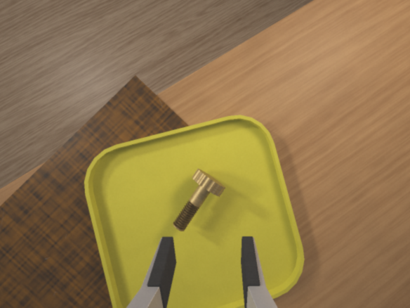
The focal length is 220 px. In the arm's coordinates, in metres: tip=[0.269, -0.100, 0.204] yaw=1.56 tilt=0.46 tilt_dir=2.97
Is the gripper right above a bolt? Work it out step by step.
Bolt: at (198, 198)
Going straight down, the gripper lands at: (206, 201)
Error right in the picture ≈ -0.010 m
Error up in the picture ≈ 0.011 m
Picture right, in the arm's axes = (cos(yaw), sin(yaw)) = (cos(1.56), sin(1.56)) = (0.011, 1.000)
Picture up, in the arm's axes = (-sin(yaw), cos(yaw)) = (-1.000, 0.011)
Move = error right · picture right + error up · picture up = -0.010 · (0.011, 1.000) + 0.011 · (-1.000, 0.011) = (-0.011, -0.010) m
Goal = tip + move = (0.269, -0.100) + (-0.011, -0.010) = (0.258, -0.110) m
Length of the move = √((-0.011)² + (-0.010)²) = 0.015 m
Lined up (within 0.02 m)? 0.015 < 0.02, so yes
